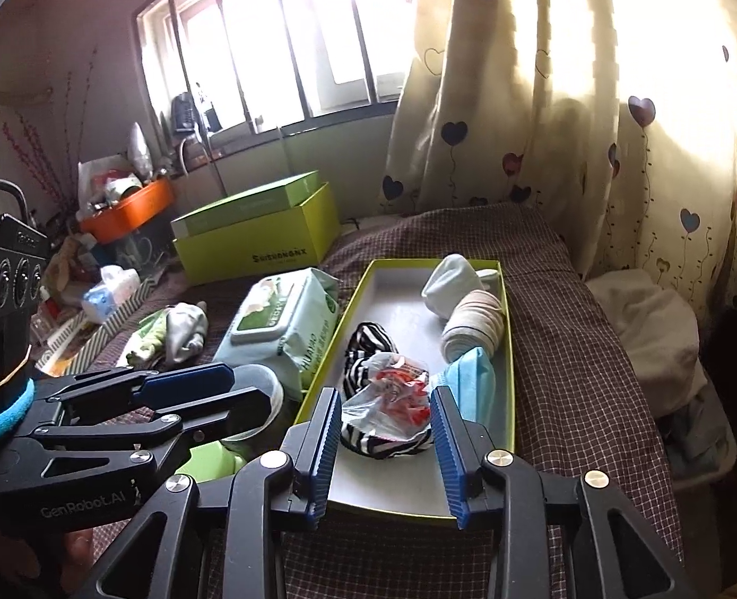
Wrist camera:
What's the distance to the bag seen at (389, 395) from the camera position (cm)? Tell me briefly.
About 21.7 cm.
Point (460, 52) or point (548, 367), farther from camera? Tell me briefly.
It's point (460, 52).
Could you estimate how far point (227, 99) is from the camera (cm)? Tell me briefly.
60.9 cm or so.
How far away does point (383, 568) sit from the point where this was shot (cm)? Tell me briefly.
About 15.6 cm.
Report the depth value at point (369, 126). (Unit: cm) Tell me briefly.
56.6 cm or so.
